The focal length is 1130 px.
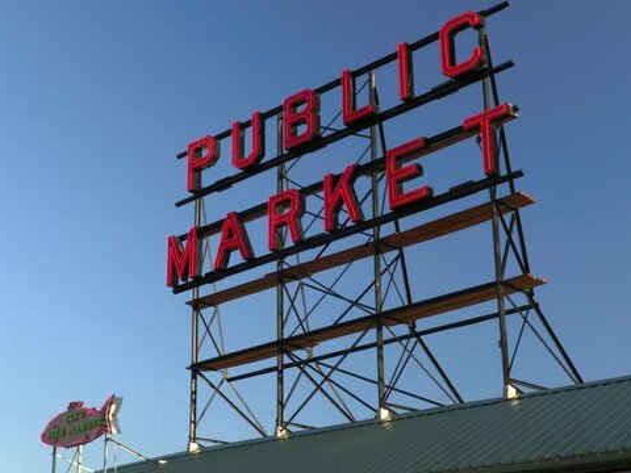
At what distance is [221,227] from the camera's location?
39.7 m

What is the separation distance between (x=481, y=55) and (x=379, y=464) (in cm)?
1361

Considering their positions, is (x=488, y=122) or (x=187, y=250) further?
(x=187, y=250)

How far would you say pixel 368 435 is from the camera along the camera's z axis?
29928 mm

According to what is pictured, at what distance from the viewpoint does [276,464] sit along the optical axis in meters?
30.0

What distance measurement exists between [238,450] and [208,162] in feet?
38.3

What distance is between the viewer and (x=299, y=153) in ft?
127

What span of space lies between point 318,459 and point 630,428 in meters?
9.40

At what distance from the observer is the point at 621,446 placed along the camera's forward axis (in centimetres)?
2123

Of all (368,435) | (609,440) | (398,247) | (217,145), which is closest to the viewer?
(609,440)

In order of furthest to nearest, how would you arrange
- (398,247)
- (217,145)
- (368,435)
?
(217,145)
(398,247)
(368,435)

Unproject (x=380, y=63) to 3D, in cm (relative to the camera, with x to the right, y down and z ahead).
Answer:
(215, -572, 3729)

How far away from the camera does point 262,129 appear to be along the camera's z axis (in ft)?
131

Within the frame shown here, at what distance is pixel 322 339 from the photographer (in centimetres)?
3591

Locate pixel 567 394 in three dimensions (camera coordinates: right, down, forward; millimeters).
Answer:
(5927, 3729, 26540)

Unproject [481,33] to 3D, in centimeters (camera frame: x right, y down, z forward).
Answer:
(508, -620, 3440)

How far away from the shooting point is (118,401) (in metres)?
34.9

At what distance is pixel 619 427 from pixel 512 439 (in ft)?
8.84

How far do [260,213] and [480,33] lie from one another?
966 centimetres

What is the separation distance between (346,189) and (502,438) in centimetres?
1291

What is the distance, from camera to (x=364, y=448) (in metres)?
28.4

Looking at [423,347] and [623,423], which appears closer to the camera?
[623,423]

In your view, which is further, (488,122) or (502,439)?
(488,122)
